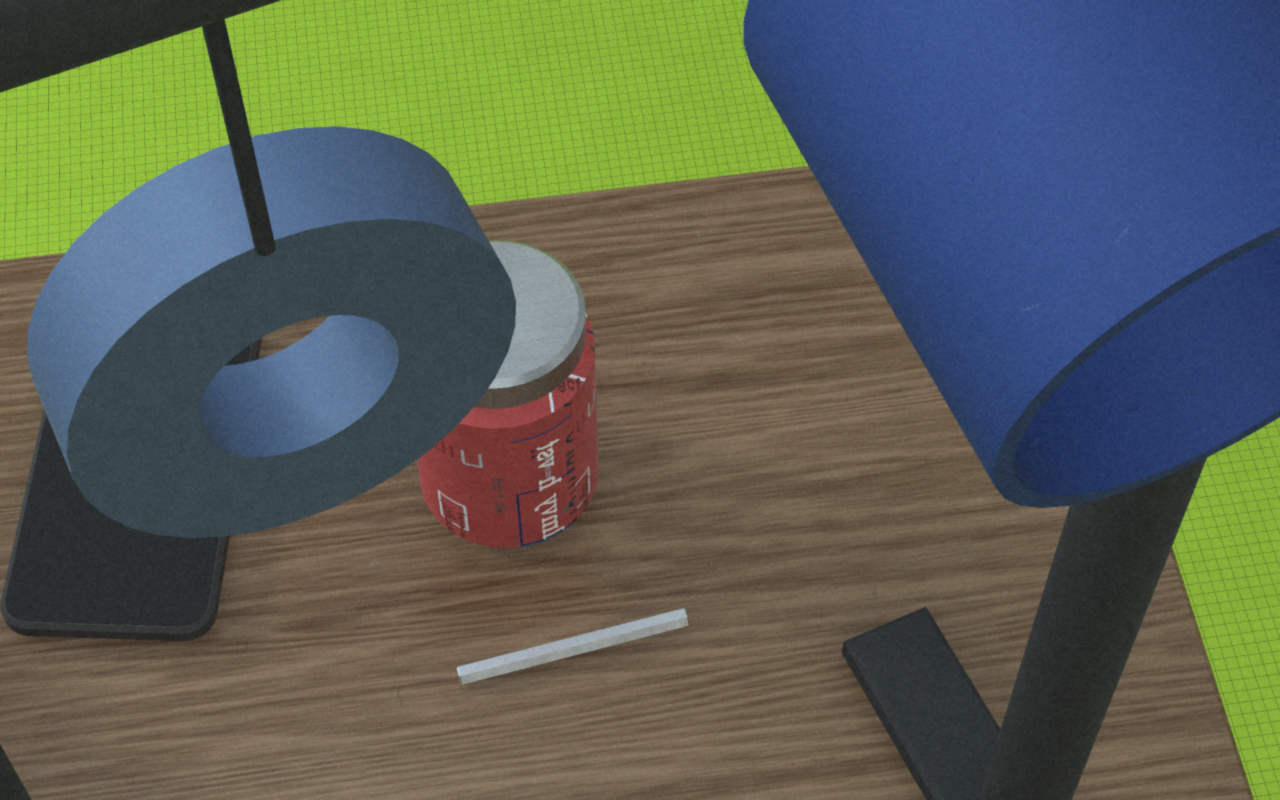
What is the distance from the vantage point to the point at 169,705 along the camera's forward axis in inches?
27.94

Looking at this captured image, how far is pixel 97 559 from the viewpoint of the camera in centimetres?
73.0

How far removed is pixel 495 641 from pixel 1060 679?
22.2 centimetres

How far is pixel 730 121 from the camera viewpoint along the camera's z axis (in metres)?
1.798

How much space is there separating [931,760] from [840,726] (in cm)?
3.4

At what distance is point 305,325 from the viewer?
0.792 m

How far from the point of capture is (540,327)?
2.199 ft

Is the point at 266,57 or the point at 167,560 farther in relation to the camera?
the point at 266,57

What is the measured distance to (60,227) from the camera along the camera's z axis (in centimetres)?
173.9

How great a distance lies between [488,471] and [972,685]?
0.545ft

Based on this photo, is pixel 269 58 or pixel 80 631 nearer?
pixel 80 631

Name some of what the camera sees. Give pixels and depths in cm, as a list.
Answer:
- jar (525, 420): 67.5 cm

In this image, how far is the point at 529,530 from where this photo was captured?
72.7 centimetres

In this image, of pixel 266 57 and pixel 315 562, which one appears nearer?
pixel 315 562

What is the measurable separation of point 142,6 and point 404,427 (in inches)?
4.82

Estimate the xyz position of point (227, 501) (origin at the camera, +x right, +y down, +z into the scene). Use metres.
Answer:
(-0.065, 0.016, 0.351)

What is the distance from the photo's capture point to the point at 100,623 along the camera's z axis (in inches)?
28.22

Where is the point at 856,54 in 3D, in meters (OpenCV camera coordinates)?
(0.029, -0.046, 0.297)
